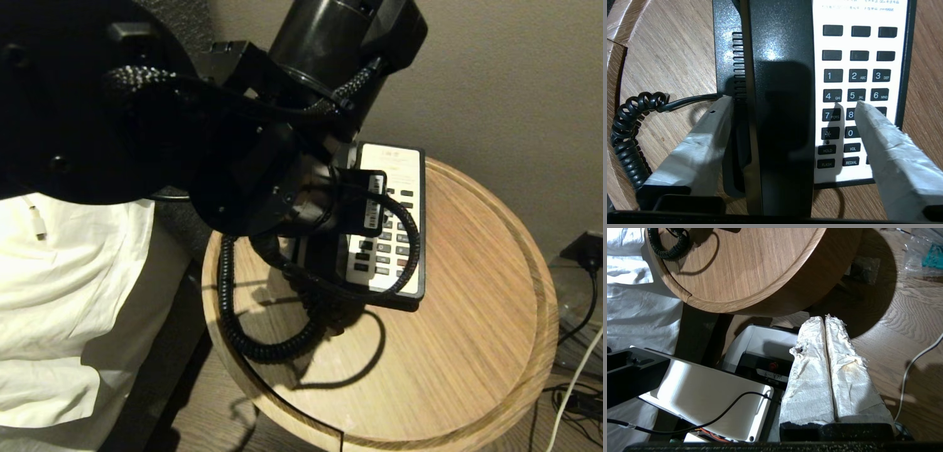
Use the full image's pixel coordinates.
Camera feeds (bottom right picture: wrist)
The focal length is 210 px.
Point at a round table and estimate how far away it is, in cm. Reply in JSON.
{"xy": [752, 267], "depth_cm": 31.6}
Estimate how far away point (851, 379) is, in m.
0.079
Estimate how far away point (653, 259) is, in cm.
41.3
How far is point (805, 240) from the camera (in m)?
0.276
